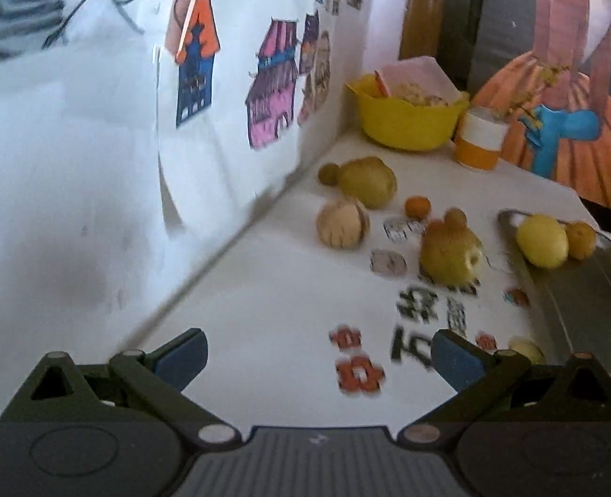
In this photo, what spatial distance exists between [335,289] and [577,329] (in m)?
0.230

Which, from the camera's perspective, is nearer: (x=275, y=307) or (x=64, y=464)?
(x=64, y=464)

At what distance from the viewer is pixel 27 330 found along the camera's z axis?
0.119m

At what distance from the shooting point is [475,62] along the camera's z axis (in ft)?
2.370

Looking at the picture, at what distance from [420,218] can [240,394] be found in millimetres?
272

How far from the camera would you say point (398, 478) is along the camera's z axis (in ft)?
0.147

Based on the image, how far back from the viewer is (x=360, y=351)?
0.720 feet

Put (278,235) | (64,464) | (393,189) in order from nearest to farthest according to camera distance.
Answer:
(64,464) → (278,235) → (393,189)

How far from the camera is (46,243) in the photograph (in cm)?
12.4

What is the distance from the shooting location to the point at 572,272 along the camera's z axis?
12.40 inches

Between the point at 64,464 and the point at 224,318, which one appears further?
the point at 224,318

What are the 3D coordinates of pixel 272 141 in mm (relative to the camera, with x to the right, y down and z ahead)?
(-30, -95, 302)

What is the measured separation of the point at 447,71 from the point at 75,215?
2.953ft

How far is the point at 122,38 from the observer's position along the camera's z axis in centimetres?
12.6

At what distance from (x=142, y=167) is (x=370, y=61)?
611 millimetres

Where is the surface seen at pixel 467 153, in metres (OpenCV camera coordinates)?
(0.273, -0.161, 0.533)

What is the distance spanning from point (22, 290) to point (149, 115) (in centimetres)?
11.1

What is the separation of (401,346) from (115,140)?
21.3 cm

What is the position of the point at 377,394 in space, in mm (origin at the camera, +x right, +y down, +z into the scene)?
(43, 87, 193)

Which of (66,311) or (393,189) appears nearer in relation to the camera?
(66,311)

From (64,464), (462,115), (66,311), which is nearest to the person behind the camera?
(64,464)

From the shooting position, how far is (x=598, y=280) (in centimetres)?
30.3

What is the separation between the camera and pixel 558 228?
0.297m
